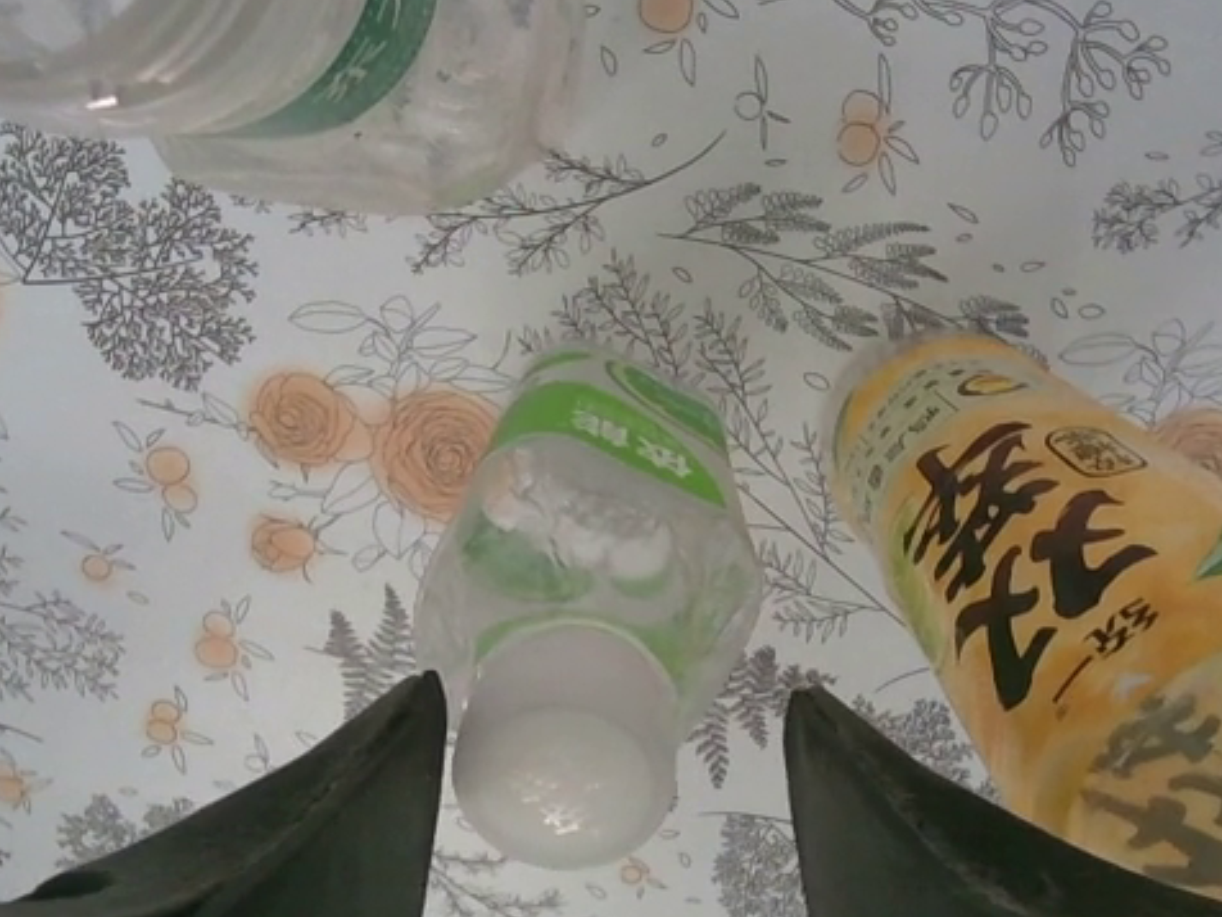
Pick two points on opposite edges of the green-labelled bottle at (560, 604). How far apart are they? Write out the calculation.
Actual size ≈ 5.5 cm
Endpoints: (437, 547), (724, 680)
Size in pixels = √((724 - 437)² + (680 - 547)²) = 316 px
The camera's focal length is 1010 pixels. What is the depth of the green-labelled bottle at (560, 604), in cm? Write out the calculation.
Depth = focal length · actual size / size in pixels = 1010 · 5.5 / 316 = 17.6 cm
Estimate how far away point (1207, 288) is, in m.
0.27
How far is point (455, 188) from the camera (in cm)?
26.0
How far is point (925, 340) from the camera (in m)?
0.27
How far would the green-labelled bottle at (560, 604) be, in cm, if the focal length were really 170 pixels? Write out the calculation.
Depth = focal length · actual size / size in pixels = 170 · 5.5 / 316 = 3.0 cm
